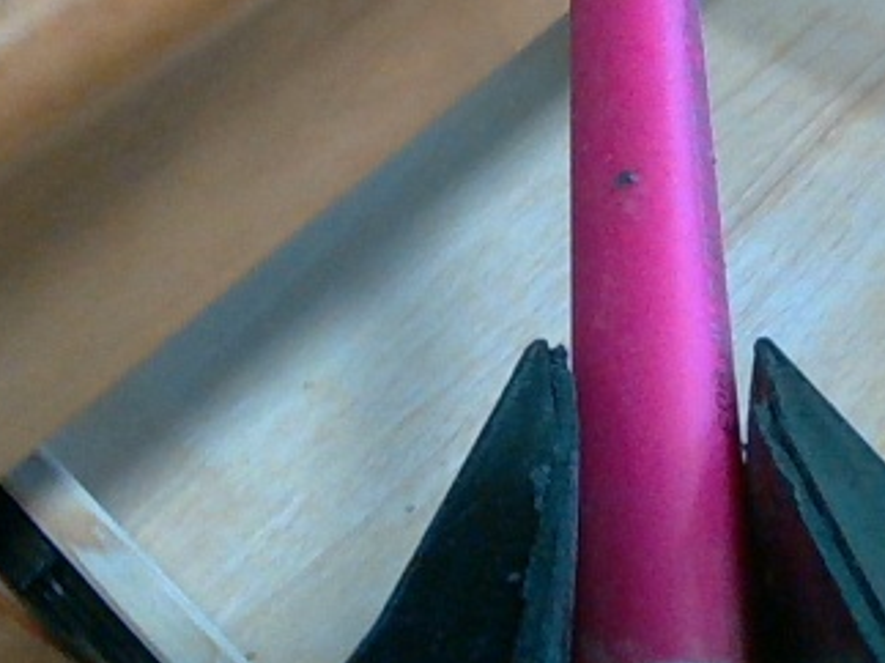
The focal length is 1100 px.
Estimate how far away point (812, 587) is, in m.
0.075
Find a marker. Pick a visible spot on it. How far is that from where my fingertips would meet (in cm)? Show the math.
Where the fingertips would meet: pixel (628, 407), depth ≈ 10.2 cm
Marker: pixel (658, 647), depth ≈ 8.1 cm
Forward = object depth - fingertip depth = 8.1 - 10.2 = -2.1 cm
Right of the fingertips ≈ 0.1 cm
Down from the fingertips ≈ 1.4 cm
Straight-line distance = √(forward² + right² + down²) = √((-2.1)² + 0.1² + 1.4²) = 2.5 cm
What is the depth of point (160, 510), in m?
0.288
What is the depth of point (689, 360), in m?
0.095
